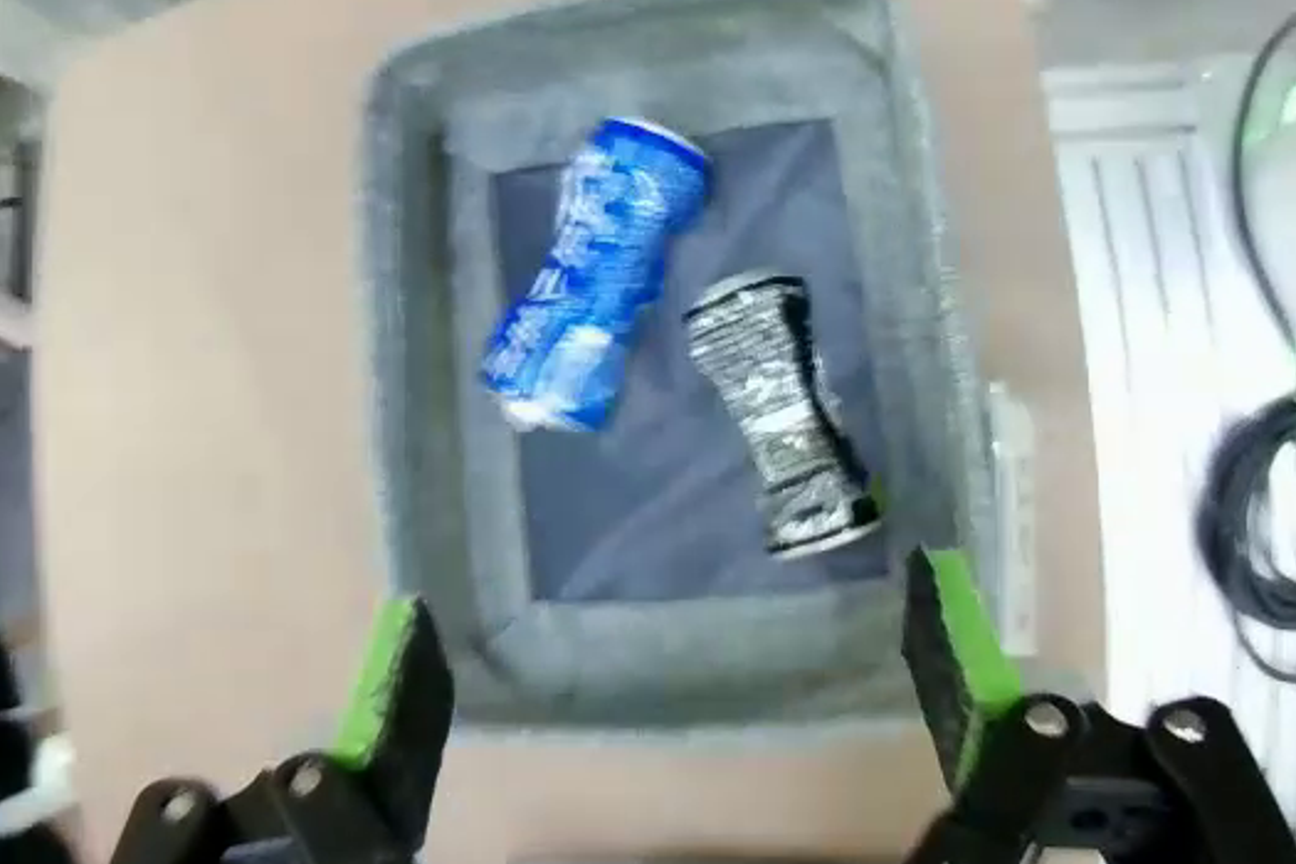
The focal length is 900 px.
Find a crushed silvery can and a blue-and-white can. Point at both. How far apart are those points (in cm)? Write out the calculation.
Crushed silvery can: pixel (781, 415), depth ~ 34.1 cm
Blue-and-white can: pixel (588, 275), depth ~ 35.8 cm
Gap across the image ~ 9.3 cm
Depth gap = 35.8 - 34.1 = 1.7 cm
Total distance = sqrt(gap across the image**2 + depth gap**2) = sqrt(9.3**2 + 1.7**2) = 9.5 cm
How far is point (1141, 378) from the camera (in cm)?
46.8
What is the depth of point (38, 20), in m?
1.352
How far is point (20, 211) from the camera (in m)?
1.684
